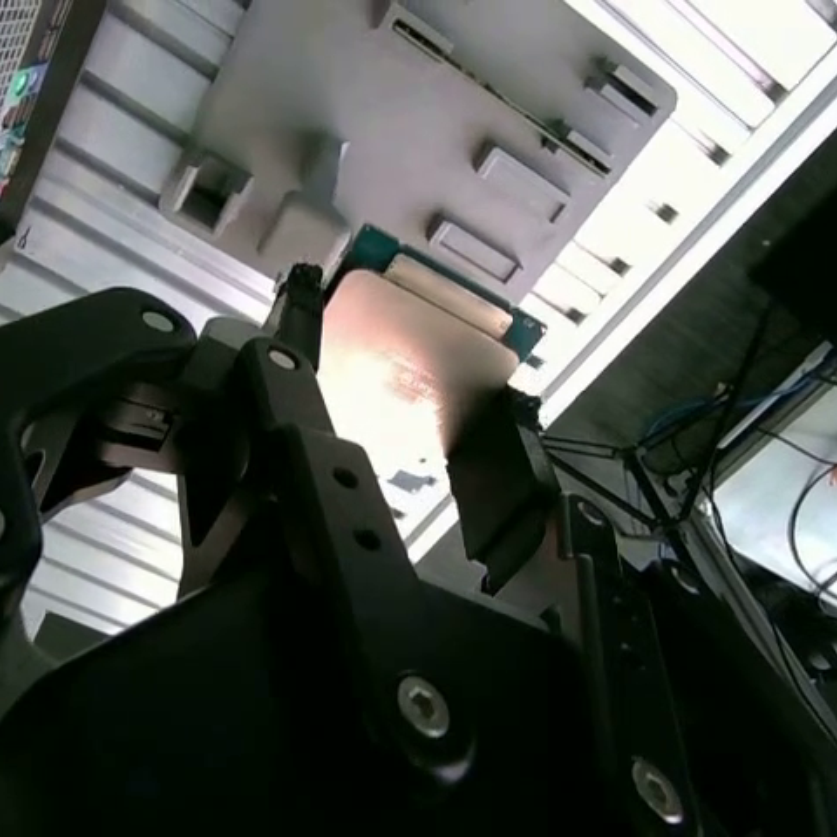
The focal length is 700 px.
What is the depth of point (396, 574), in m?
0.076
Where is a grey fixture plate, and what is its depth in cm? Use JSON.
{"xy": [311, 68], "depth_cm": 36.1}
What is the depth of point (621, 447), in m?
1.544
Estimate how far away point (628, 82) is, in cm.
34.1
